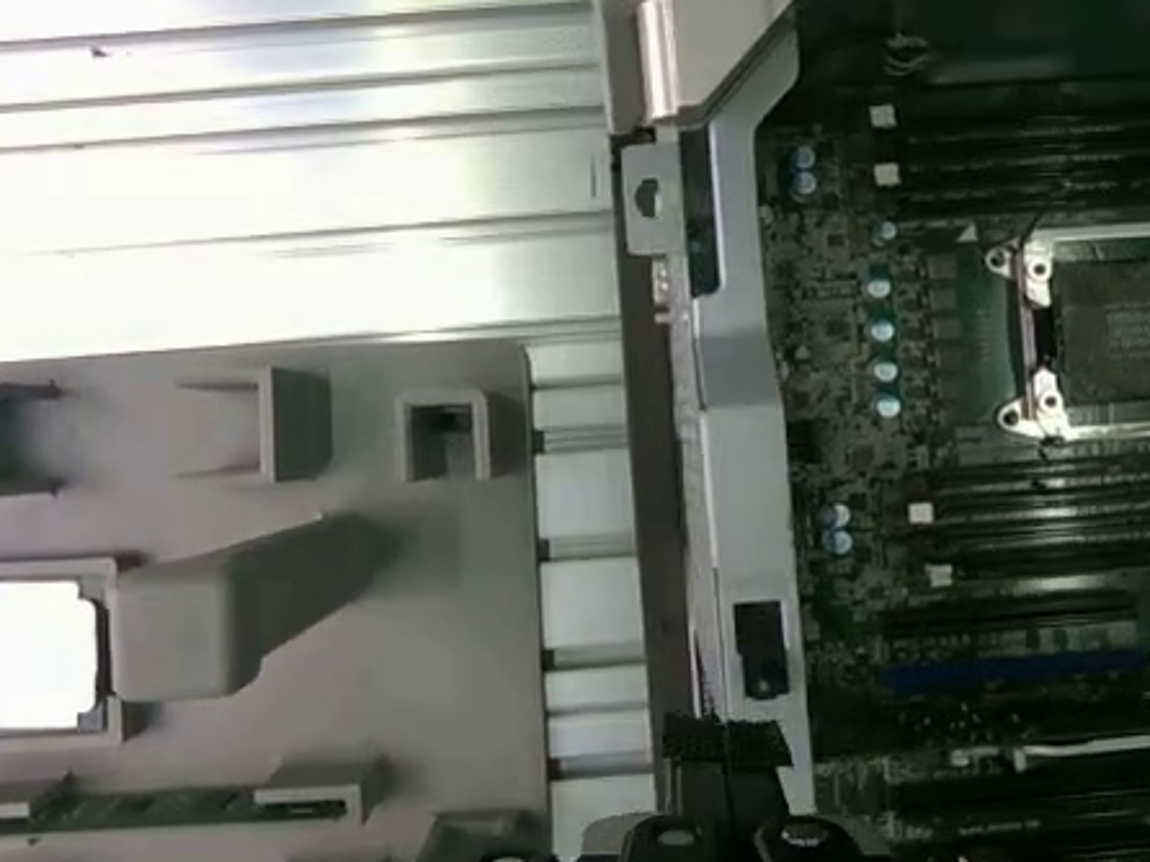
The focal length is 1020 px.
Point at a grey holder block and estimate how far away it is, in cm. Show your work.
Pixel: (194, 620)
Edge pixels: (231, 547), (262, 659)
Apparent size = √((262 - 231)² + (659 - 547)²) = 116 px
True size ≈ 2.8 cm
Distance = focal length × true size / apparent size = 1020 × 2.8 / 116 = 24.6 cm
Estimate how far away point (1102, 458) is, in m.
0.36
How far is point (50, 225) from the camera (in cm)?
37.3
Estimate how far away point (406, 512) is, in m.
0.37
